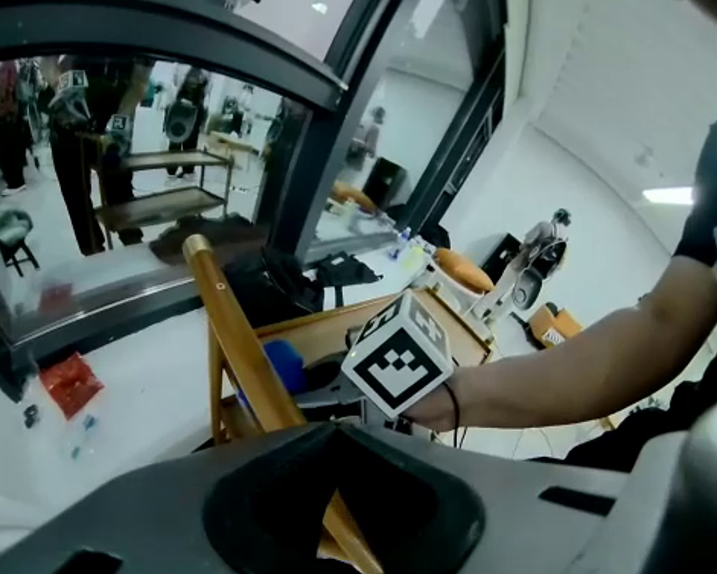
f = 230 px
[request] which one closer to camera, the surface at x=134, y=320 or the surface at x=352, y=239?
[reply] surface at x=134, y=320
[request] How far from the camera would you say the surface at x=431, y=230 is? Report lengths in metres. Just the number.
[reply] 2.50
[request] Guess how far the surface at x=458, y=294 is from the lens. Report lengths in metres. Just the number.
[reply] 2.03
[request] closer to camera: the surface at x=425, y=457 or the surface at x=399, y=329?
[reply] surface at x=425, y=457
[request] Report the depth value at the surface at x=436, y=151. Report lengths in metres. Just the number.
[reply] 1.92
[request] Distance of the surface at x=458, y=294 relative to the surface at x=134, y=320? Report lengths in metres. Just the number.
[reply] 2.19
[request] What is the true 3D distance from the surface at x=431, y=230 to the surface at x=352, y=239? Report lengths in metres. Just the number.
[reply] 1.35
